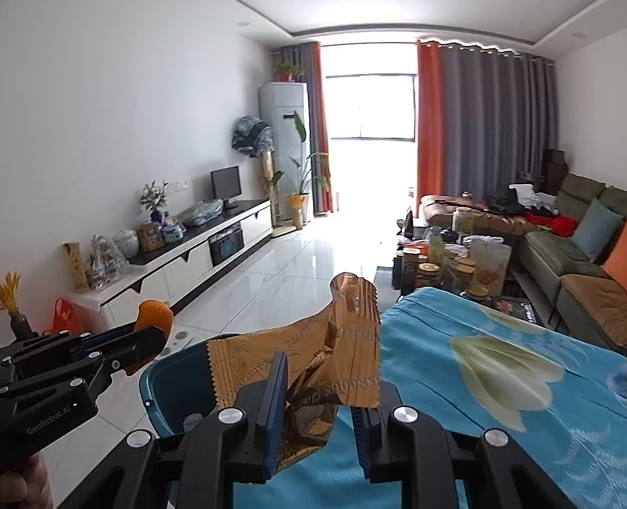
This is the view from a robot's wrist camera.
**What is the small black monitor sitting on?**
It's on the long, low white cabinet against the left wall.

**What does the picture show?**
A bright living room with a sofa, a TV cabinet and a cluttered table, seen past black grippers, with a crumpled gold wrapper up close over a dark teal bin and a blue floral cloth.

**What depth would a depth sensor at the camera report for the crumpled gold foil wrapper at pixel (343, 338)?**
It's about 0.09 m away.

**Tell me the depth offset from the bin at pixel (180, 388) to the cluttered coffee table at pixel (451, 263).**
by 0.62 m

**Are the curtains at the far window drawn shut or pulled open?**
pulled open

